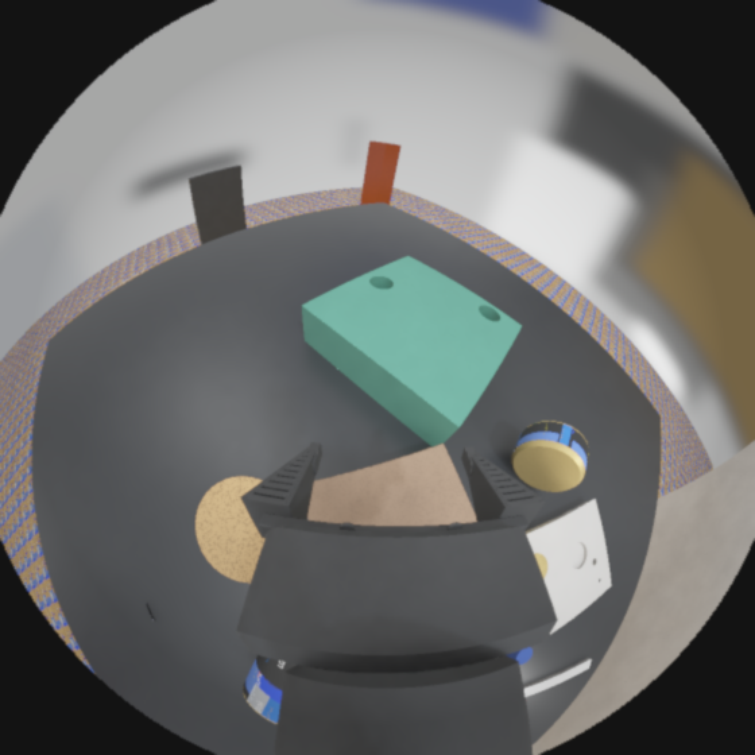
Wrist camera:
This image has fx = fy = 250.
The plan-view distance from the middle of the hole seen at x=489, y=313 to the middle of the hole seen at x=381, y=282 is 15.3 centimeters.
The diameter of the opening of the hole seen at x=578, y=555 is 3.4 centimeters.
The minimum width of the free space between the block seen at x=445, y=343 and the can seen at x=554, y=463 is 6.5 centimeters.
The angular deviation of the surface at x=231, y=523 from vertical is 90°.
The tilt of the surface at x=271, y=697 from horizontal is 24°.
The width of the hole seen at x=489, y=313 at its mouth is 3.5 centimeters.
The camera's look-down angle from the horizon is 53°.
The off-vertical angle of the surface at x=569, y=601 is 90°.
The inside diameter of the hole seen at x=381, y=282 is 3.2 centimeters.
